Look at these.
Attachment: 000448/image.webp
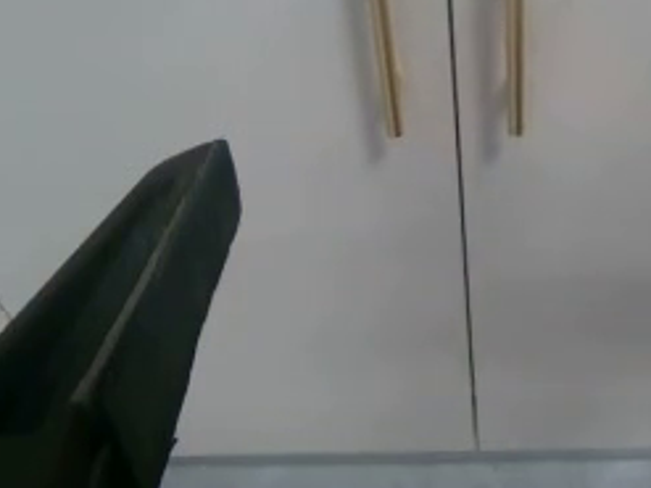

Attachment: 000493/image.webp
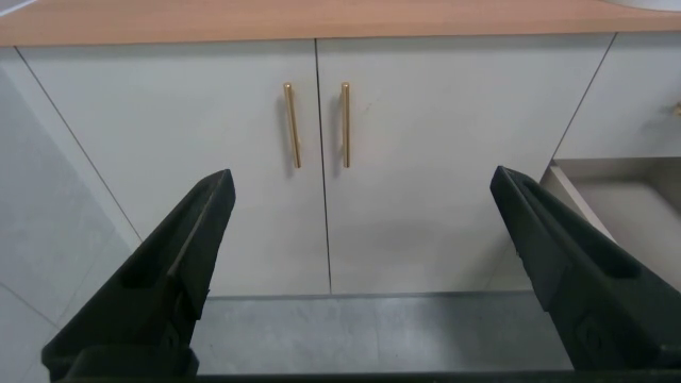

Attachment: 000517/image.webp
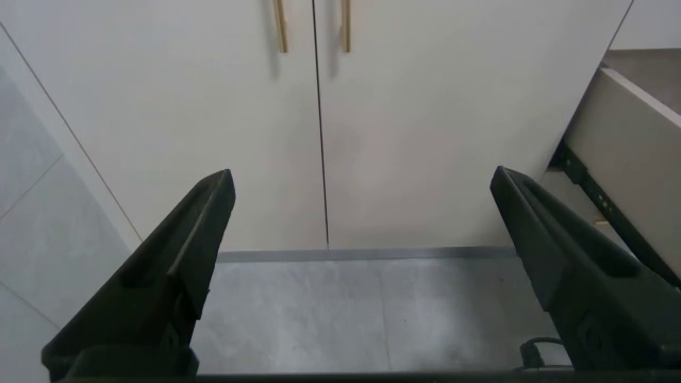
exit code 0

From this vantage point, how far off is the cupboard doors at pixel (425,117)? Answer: approx. 0.529 m
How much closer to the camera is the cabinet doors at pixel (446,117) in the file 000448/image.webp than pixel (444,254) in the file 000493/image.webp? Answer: 0.211 m
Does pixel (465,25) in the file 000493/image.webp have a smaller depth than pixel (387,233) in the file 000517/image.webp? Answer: yes
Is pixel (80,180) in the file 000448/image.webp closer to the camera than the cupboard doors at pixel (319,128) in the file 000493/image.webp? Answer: no
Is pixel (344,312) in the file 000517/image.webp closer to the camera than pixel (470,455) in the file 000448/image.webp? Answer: yes
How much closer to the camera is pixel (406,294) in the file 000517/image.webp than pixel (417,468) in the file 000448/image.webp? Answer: 0.192 m
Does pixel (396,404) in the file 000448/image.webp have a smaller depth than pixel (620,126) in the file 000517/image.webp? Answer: no
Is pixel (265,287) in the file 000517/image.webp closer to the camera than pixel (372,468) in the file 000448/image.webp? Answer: yes
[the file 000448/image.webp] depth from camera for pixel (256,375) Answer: approx. 0.811 m
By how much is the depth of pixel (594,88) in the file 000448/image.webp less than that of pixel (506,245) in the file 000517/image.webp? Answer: 0.231 m
